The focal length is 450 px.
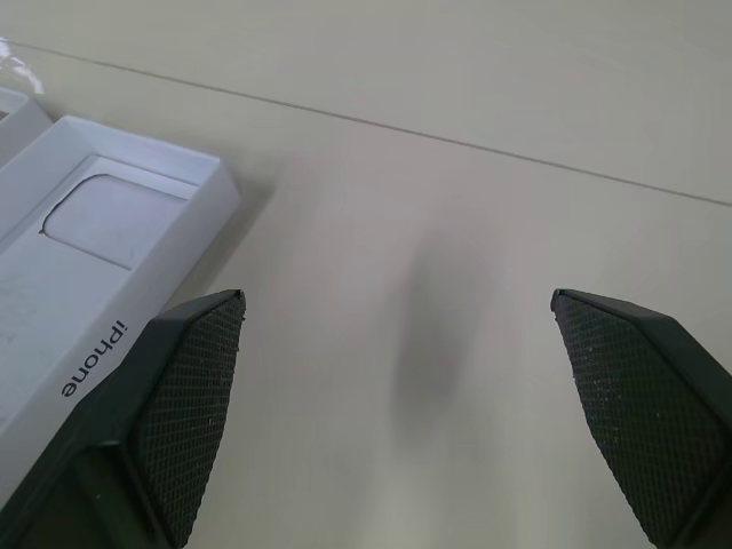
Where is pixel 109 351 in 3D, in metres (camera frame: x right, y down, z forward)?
(-0.090, 0.028, 0.162)

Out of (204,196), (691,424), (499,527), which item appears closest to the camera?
(691,424)

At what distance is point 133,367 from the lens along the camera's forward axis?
2.48 inches

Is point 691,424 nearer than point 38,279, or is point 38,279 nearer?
point 691,424

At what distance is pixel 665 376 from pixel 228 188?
6.85 inches

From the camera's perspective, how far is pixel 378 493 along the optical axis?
0.138 meters

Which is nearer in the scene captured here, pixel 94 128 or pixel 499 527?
pixel 499 527

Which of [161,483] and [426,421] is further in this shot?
[426,421]

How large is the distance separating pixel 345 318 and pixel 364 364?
2.0 cm

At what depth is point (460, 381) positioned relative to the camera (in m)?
0.154

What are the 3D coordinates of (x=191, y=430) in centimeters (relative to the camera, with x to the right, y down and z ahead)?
(-2.6, 2.4, 6.9)

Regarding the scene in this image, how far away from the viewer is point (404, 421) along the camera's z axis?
0.149m

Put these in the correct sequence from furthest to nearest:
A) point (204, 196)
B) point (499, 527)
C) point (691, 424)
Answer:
point (204, 196)
point (499, 527)
point (691, 424)

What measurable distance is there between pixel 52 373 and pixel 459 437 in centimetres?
13.4

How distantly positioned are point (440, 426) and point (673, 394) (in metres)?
0.091

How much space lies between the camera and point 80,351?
15.2 centimetres

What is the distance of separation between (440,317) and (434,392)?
0.029m

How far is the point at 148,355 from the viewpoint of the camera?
0.065 metres

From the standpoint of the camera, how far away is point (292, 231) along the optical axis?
203 mm

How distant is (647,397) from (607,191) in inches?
5.74

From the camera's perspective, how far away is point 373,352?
16.3 centimetres

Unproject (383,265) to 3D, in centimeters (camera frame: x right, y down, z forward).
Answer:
(1.0, -0.3, 18.4)

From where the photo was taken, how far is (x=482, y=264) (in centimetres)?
17.8
